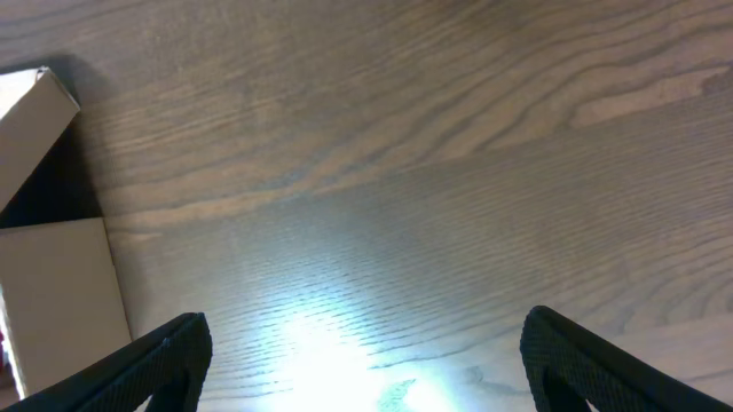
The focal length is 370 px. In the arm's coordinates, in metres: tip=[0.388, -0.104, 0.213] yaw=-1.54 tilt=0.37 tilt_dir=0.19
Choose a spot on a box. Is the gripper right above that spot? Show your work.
Box: pixel (64, 330)
Going straight down, the gripper lands at: (379, 229)
Offset right in the picture ≈ -0.236 m
Offset up in the picture ≈ -0.074 m
Picture right, in the arm's axes = (cos(yaw), sin(yaw)) = (cos(-1.54), sin(-1.54)) = (0.031, -1.000)
Picture up, in the arm's axes = (-sin(yaw), cos(yaw)) = (1.000, 0.031)
Move = offset right * picture right + offset up * picture up = -0.236 * (0.031, -1.000) + (-0.074) * (1.000, 0.031) = (-0.081, 0.234) m
Goal = tip + move = (0.388, -0.104) + (-0.081, 0.234) = (0.307, 0.130) m
Distance to move = sqrt((-0.081)^2 + 0.234^2) = 0.248 m
Lined up (within 0.02 m)? 0.248 >= 0.02, so no
